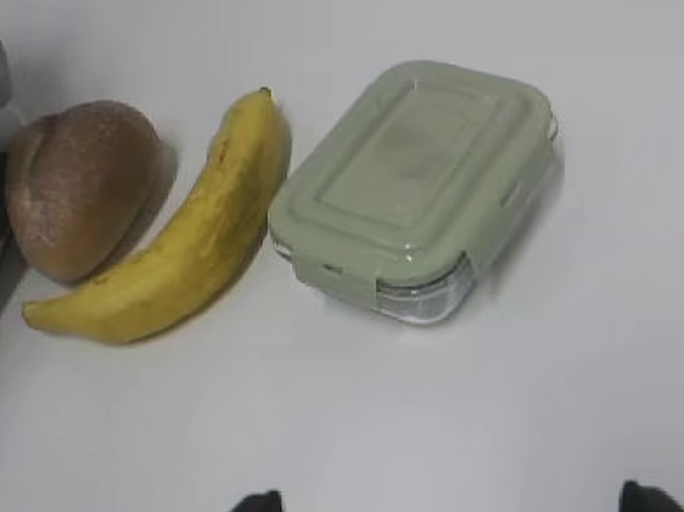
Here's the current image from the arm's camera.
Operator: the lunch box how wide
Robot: approx. 10.8 cm
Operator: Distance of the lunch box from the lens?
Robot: approx. 40.6 cm
